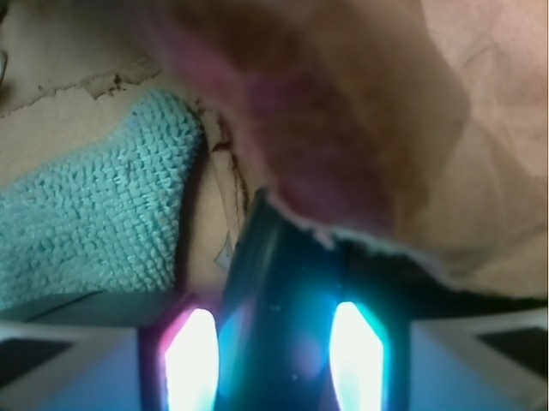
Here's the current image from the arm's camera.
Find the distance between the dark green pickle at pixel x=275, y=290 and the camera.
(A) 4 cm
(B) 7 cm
B
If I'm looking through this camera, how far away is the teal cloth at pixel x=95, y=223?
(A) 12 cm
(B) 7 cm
B
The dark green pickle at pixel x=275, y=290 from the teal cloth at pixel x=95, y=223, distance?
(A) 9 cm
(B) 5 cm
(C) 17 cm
B
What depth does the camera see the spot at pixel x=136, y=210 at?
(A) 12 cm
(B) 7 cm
B
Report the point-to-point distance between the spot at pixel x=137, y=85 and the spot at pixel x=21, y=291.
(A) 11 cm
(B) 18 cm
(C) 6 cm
C
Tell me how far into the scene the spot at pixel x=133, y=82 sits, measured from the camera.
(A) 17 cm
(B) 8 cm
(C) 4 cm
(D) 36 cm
B
